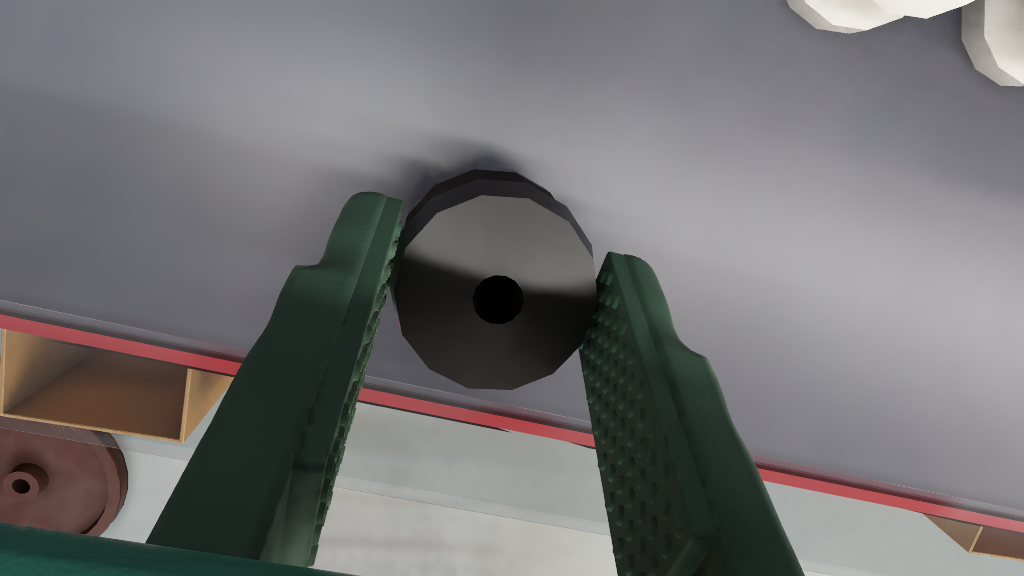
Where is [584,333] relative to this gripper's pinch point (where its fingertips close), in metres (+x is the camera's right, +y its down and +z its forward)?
(0.018, 0.019, -0.018)

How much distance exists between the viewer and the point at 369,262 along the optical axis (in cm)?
10.5

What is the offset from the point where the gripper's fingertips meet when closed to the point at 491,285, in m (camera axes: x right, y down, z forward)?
(-0.001, 0.009, 0.005)

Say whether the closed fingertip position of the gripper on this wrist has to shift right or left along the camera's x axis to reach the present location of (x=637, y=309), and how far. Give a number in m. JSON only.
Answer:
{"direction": "right", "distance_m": 0.027}

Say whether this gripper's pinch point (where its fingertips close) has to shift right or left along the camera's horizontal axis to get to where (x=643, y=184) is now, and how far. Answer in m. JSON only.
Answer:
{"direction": "right", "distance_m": 0.042}

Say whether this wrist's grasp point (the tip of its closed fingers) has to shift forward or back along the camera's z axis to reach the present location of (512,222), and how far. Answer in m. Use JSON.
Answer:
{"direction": "back", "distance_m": 0.026}

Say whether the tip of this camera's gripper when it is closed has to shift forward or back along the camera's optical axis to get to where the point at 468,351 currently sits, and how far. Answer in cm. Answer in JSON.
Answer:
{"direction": "back", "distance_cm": 2.0}

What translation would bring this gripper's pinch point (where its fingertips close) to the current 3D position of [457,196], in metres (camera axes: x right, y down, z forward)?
(-0.007, -0.008, -0.023)

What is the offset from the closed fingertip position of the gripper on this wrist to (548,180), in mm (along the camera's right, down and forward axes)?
(14, -21, 34)

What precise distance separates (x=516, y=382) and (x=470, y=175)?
0.165 feet

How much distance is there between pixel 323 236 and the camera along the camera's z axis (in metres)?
0.18

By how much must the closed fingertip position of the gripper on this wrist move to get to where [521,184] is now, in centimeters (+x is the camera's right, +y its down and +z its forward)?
(0.6, -1.1, -1.9)

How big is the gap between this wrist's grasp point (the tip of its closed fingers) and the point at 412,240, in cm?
3.0

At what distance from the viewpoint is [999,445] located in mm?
219

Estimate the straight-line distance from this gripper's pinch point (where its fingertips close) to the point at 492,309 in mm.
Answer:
20

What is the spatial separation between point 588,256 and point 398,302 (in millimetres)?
38

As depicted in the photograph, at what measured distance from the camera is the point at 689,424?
0.09m

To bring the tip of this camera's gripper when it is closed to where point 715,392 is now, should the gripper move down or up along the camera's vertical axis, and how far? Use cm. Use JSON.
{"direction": "down", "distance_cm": 2.6}

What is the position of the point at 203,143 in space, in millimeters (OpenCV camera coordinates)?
(-82, -38, 169)

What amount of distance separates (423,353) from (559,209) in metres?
0.04
